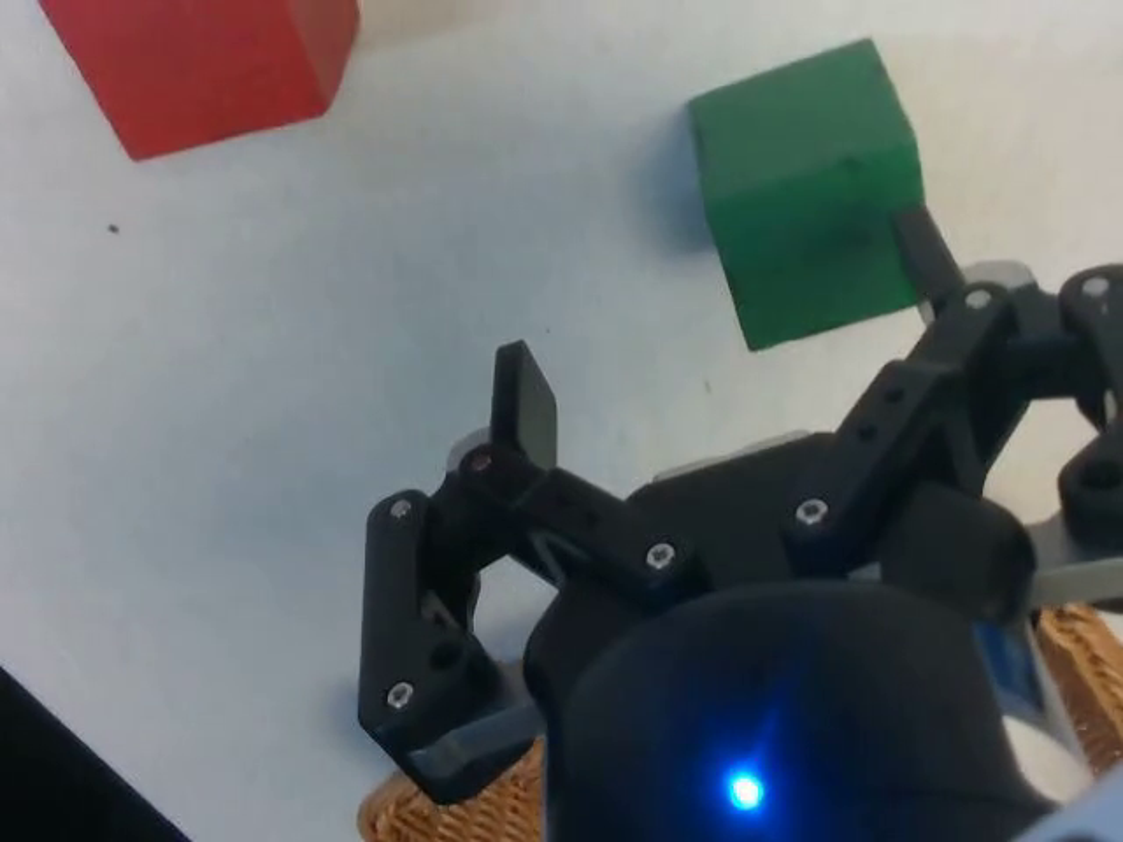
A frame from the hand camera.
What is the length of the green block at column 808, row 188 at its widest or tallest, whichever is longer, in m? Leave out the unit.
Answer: 0.069
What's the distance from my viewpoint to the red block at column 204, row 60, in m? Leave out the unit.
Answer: 0.225
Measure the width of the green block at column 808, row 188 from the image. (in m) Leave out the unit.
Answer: 0.048
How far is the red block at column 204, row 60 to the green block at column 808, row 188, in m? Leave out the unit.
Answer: 0.134
